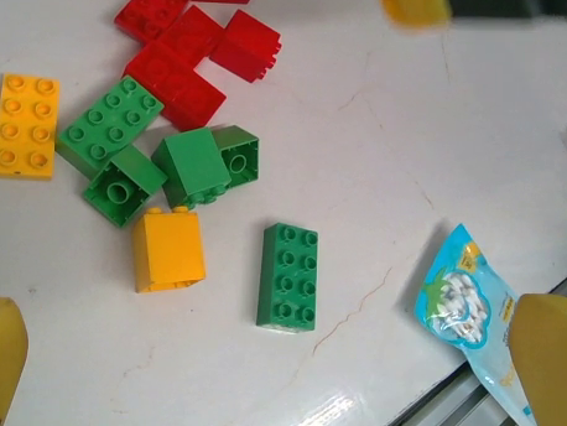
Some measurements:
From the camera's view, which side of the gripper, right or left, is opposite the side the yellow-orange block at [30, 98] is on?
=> right
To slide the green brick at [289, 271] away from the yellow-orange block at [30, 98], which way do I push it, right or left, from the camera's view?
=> right
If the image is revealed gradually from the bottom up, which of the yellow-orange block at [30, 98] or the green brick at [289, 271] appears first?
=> the green brick
